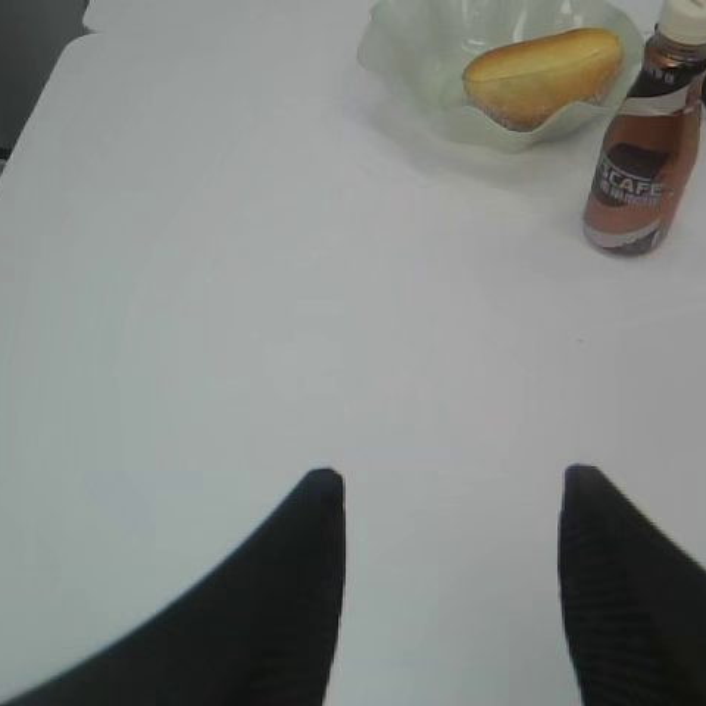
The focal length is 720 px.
Input: Is the coffee bottle seen at (x=652, y=138) at a distance of less than 0.7 metres from the tips of the gripper fingers?
Output: yes
